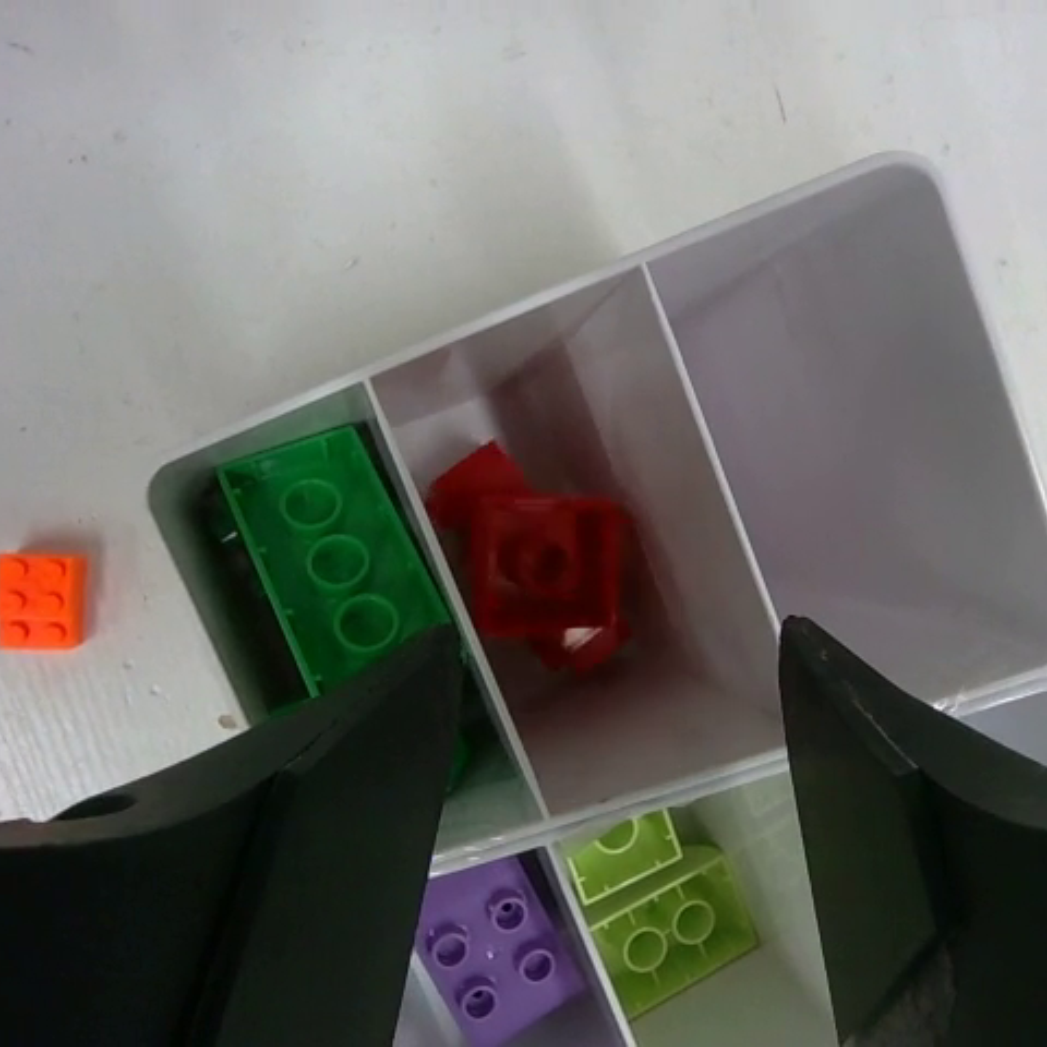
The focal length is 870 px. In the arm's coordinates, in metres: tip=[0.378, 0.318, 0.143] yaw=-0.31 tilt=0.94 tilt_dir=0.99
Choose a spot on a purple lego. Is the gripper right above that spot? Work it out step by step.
Purple lego: at (498, 960)
Spot straight below the gripper: (540, 615)
Gap right in the image ≈ -0.009 m
Gap up in the image ≈ -0.088 m
Image right, in the arm's axes = (cos(yaw), sin(yaw)) = (cos(-0.31), sin(-0.31)) = (0.952, -0.305)
Image up, in the arm's axes = (-sin(yaw), cos(yaw)) = (0.305, 0.952)
Move = gap right * image right + gap up * image up = -0.009 * (0.952, -0.305) + (-0.088) * (0.305, 0.952) = (-0.035, -0.081) m
Goal = tip + move = (0.378, 0.318) + (-0.035, -0.081) = (0.343, 0.237) m
Length of the move = sqrt((-0.035)^2 + (-0.081)^2) = 0.088 m
Lined up (within 0.02 m)? 0.088 >= 0.02, so no
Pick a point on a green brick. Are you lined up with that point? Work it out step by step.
Green brick: at (677, 925)
Spot straight below the gripper: (540, 615)
Gap right in the image ≈ 0.047 m
Gap up in the image ≈ -0.095 m
Image right, in the arm's axes = (cos(yaw), sin(yaw)) = (cos(-0.31), sin(-0.31)) = (0.952, -0.305)
Image up, in the arm's axes = (-sin(yaw), cos(yaw)) = (0.305, 0.952)
Move = gap right * image right + gap up * image up = 0.047 * (0.952, -0.305) + (-0.095) * (0.305, 0.952) = (0.016, -0.105) m
Goal = tip + move = (0.378, 0.318) + (0.016, -0.105) = (0.394, 0.213) m
Length of the move = sqrt(0.016^2 + (-0.105)^2) = 0.106 m
Lined up (within 0.02 m)? 0.106 >= 0.02, so no
